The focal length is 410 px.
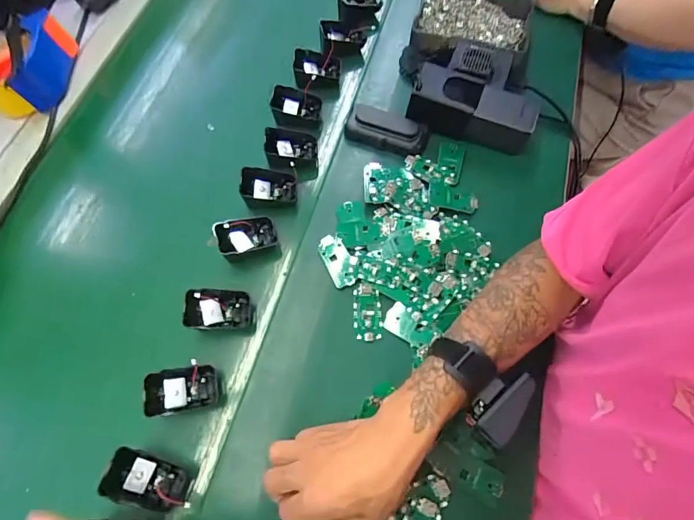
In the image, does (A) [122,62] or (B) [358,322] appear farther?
(A) [122,62]

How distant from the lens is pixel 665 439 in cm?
23.5

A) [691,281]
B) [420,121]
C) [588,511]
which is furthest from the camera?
[420,121]

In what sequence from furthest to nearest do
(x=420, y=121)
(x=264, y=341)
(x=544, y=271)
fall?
(x=420, y=121), (x=264, y=341), (x=544, y=271)

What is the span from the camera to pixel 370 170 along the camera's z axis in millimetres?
521

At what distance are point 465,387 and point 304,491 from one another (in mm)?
156

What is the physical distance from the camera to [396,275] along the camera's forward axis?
0.459 m

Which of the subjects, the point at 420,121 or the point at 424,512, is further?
the point at 420,121

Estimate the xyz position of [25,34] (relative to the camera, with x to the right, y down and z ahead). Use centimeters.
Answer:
(-47.2, -33.1, 59.3)

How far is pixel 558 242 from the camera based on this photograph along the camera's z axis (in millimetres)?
353

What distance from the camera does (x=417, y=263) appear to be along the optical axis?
46.4 cm

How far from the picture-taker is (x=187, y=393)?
1.379 feet

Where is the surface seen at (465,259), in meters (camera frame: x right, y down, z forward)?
(0.137, 0.000, 0.479)

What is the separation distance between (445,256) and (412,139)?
0.536 feet

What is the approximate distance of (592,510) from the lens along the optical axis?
30.3 centimetres

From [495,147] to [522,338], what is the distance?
0.293 m

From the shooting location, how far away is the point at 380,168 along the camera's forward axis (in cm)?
52.6

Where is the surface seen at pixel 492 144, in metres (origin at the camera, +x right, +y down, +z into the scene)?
(0.192, -0.154, 0.549)

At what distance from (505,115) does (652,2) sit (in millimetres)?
272

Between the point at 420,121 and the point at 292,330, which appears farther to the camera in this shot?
the point at 420,121

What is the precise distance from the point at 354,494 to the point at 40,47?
0.688m

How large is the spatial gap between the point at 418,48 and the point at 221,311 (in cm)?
44.8

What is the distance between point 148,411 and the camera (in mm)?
393
